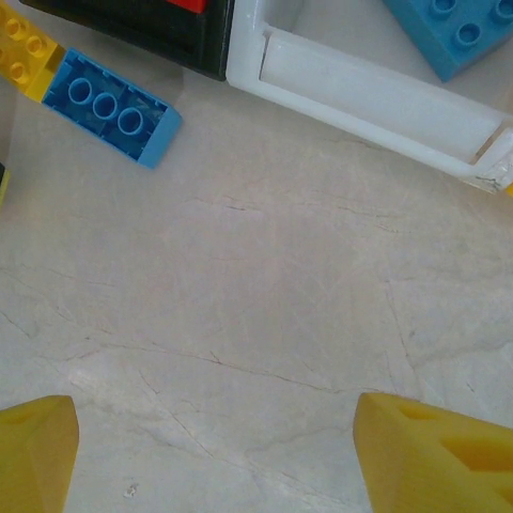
Would a coin placed midway between the blue lego at x=453, y=32 and the yellow lego at x=6, y=42 be on the left of the yellow lego at x=6, y=42 in the photo? Answer: no
Switching this landscape shot to portrait by rotating it 90 degrees to the right, is the blue brick at x=102, y=102 above or below the yellow lego at x=6, y=42? Answer: below
